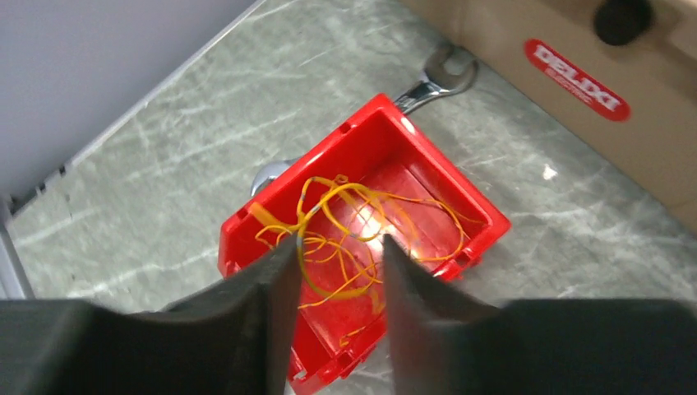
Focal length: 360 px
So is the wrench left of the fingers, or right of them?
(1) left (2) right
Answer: (2)
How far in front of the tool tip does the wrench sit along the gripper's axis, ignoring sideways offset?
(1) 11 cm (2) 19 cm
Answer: (2)
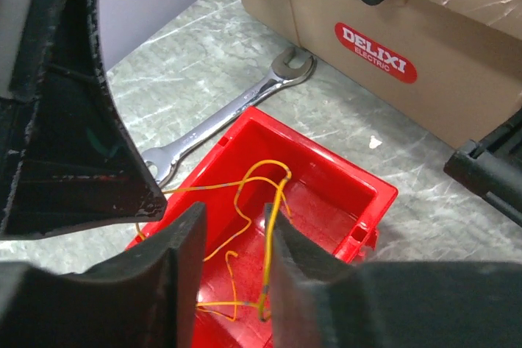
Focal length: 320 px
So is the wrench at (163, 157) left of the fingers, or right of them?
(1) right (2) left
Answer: (2)
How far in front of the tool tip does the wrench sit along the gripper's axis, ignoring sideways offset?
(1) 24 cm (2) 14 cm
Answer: (2)
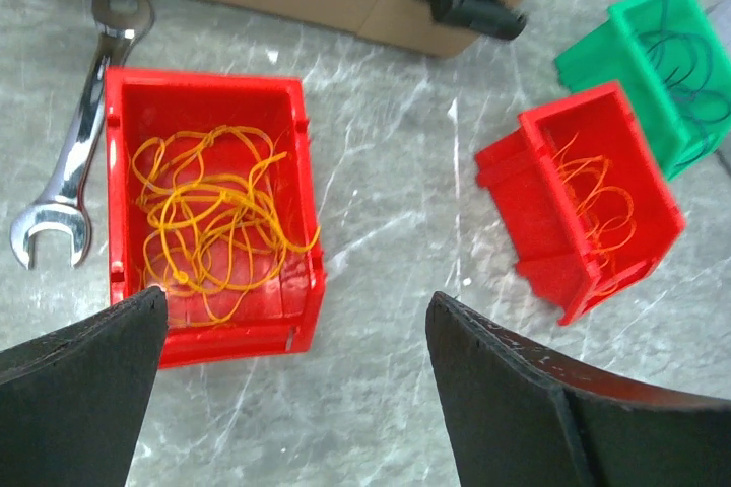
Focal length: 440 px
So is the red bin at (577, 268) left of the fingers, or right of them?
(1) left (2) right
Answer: (2)
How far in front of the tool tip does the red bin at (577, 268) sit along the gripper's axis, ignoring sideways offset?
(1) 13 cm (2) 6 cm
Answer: (1)
